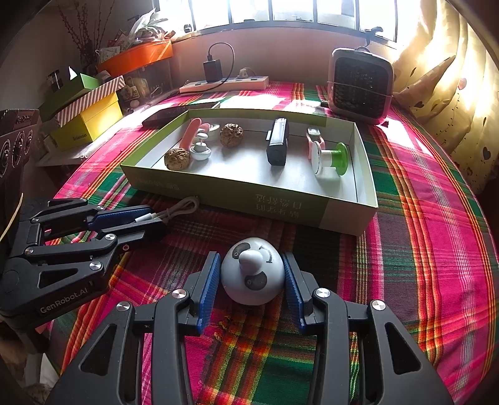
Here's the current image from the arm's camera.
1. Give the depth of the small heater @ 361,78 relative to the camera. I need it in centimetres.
21.8 cm
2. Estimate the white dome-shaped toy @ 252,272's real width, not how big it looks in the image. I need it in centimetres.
3.8 cm
